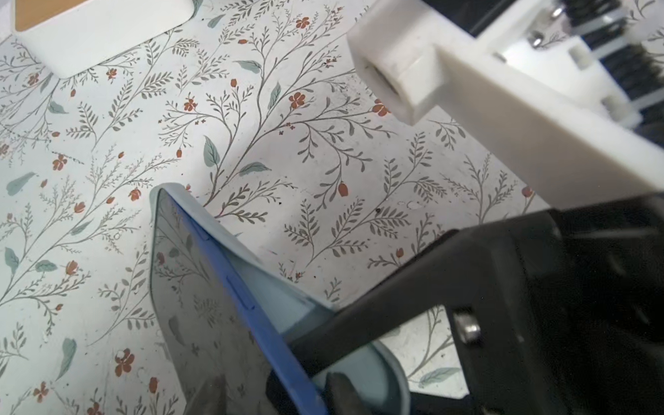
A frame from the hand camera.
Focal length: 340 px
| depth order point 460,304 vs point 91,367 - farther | point 91,367 |
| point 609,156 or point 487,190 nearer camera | point 609,156 |
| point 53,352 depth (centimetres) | 22.9 |
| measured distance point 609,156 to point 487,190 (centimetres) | 18.9 |
